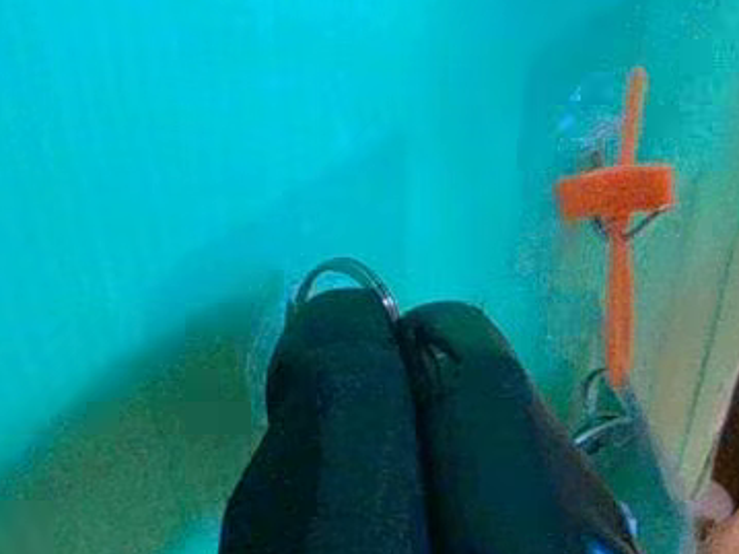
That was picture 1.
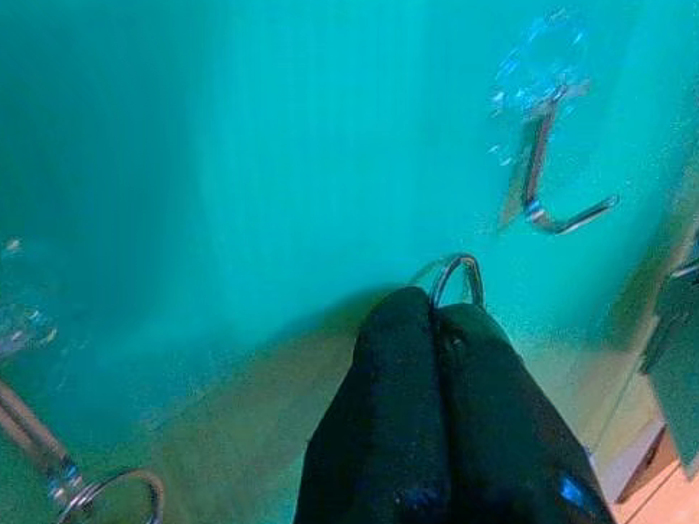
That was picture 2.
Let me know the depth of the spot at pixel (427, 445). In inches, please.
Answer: ~2.6 inches.
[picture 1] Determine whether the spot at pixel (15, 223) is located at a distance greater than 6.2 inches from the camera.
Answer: No.
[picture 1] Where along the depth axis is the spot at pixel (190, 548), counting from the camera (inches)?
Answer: ~4.5 inches.
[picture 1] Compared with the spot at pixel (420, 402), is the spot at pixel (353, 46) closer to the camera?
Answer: No.
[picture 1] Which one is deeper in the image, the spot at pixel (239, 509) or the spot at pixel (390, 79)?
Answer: The spot at pixel (390, 79).
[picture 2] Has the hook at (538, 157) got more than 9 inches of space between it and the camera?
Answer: No.
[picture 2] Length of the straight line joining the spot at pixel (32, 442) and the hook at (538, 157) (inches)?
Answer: ~3.5 inches.
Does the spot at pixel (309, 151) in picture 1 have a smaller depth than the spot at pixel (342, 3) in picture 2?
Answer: No.
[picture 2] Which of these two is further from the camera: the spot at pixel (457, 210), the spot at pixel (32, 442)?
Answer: The spot at pixel (457, 210).
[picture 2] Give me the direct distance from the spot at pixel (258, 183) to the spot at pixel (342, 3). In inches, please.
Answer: ~0.9 inches.
